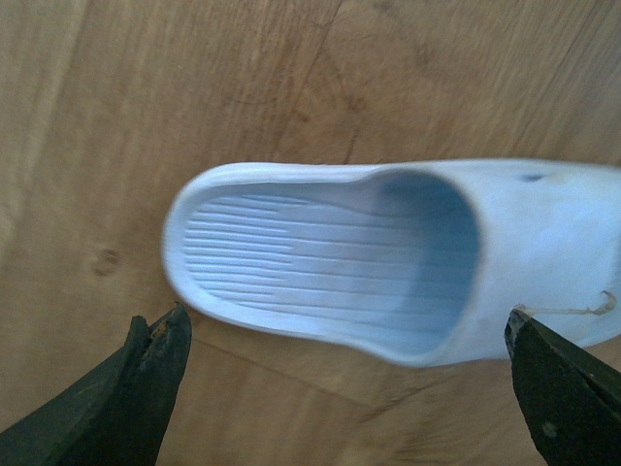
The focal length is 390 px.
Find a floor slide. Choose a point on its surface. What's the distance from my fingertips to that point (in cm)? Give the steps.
Where the fingertips would meet: at (344, 319), depth ≈ 10.2 cm
Floor slide: at (330, 256), depth ≈ 19.2 cm
Forward = object depth − fingertip depth = 19.2 − 10.2 = 9.0 cm
Right of the fingertips ≈ 0.1 cm
Down from the fingertips ≈ -1.2 cm
Straight-line distance = √(forward² + right² + down²) = √(9.0² + 0.1² + (-1.2)²) = 9.1 cm
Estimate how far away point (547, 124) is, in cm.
18.4
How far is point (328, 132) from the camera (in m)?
0.185
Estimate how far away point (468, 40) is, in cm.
17.9
